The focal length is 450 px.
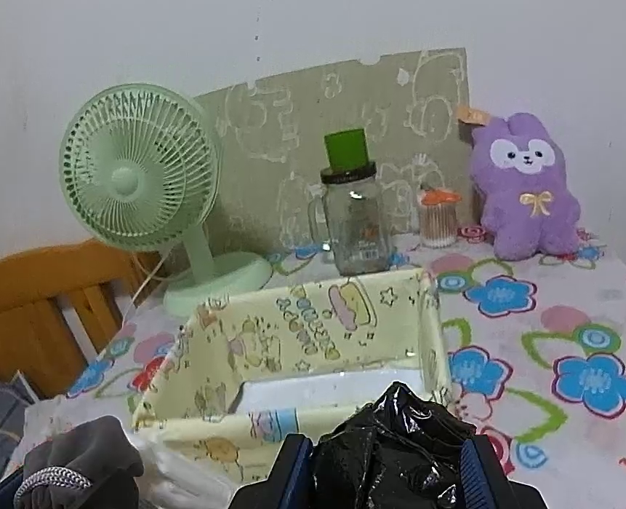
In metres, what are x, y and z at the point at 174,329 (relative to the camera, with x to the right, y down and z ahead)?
(-0.187, 0.094, 0.578)

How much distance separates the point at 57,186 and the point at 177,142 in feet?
1.442

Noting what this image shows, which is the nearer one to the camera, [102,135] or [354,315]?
[354,315]

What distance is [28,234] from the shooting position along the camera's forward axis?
809mm

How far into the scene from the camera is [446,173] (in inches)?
26.03

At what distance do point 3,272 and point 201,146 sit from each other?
659 mm

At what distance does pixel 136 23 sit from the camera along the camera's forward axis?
0.634m

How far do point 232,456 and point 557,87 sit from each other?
2.138 ft

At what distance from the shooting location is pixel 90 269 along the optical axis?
0.780 meters

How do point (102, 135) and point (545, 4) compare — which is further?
point (545, 4)

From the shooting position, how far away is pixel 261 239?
2.462ft

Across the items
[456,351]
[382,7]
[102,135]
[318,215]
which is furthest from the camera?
[318,215]

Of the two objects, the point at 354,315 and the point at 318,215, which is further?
the point at 318,215

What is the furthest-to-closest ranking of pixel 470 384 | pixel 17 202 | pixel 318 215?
1. pixel 17 202
2. pixel 318 215
3. pixel 470 384

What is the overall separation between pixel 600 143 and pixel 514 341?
1.411 ft

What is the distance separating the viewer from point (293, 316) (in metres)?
0.368

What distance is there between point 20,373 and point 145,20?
84.1cm

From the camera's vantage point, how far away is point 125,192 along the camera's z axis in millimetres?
492

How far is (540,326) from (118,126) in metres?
0.504

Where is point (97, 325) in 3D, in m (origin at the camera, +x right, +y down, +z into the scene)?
(-0.444, 0.124, 0.835)

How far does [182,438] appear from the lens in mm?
237

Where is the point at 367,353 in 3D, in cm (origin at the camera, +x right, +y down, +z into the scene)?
(4.5, 8.3, 36.9)

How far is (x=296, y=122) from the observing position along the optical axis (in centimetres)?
67.0
